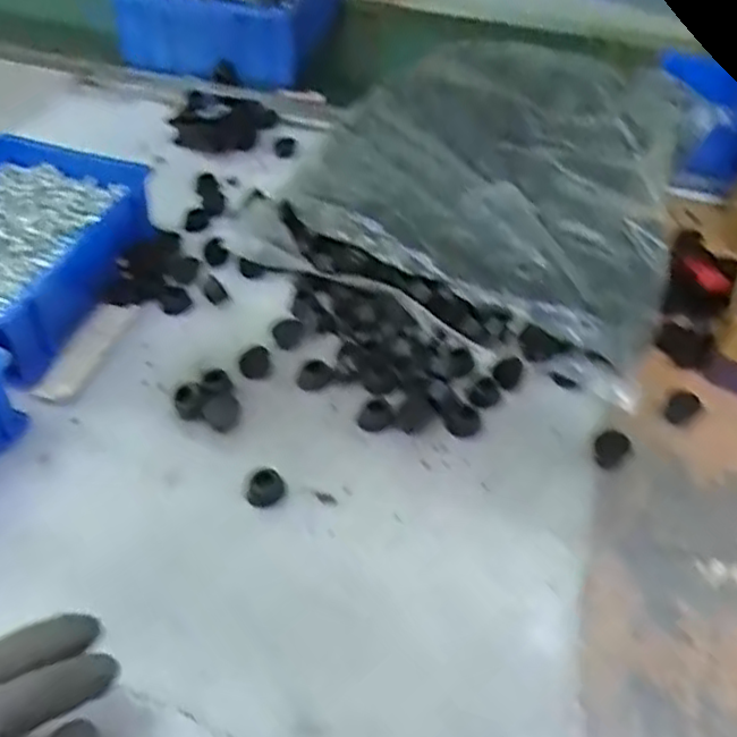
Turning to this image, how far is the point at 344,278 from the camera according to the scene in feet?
1.87

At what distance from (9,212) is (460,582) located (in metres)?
0.44

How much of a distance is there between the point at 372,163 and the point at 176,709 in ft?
1.34

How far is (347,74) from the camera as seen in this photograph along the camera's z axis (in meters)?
1.01

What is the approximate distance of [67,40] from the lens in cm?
93.5

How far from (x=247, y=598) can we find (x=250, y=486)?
67 millimetres

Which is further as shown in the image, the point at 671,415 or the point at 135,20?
the point at 135,20

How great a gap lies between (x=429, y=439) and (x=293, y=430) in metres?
0.09

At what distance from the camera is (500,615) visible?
408 millimetres

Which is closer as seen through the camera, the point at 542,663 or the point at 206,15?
the point at 542,663

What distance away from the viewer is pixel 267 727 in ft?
1.20

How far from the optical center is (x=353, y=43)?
0.99 meters

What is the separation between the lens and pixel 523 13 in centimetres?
116.9

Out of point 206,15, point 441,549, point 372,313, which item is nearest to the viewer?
point 441,549

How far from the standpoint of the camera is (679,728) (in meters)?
0.37

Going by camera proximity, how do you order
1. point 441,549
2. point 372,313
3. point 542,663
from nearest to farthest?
point 542,663
point 441,549
point 372,313

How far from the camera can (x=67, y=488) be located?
0.46 m

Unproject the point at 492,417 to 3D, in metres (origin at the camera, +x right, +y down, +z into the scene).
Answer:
(0.083, 0.033, 0.500)

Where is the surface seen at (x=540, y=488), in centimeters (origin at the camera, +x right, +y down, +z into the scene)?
(10.7, 7.4, 46.4)

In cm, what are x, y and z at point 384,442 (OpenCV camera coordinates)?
(1.1, 4.8, 48.6)

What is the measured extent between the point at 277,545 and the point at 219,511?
0.04 meters

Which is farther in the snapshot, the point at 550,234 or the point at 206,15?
the point at 206,15

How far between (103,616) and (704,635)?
0.32m
